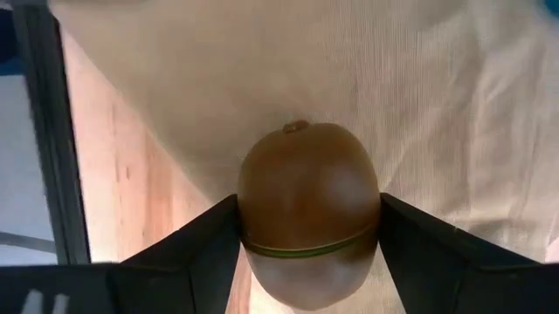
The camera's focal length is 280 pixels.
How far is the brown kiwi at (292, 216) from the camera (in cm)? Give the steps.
Actual size ~ 4.5 cm
Opposite edges: (243, 223), (379, 206)
Apparent size = sqrt((379 - 243)**2 + (223 - 206)**2) = 137 px
Distance from the camera = focal length * actual size / apparent size = 280 * 4.5 / 137 = 9.2 cm
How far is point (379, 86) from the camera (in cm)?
9.9
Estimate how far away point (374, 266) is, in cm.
12.9
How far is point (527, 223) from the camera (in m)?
0.114
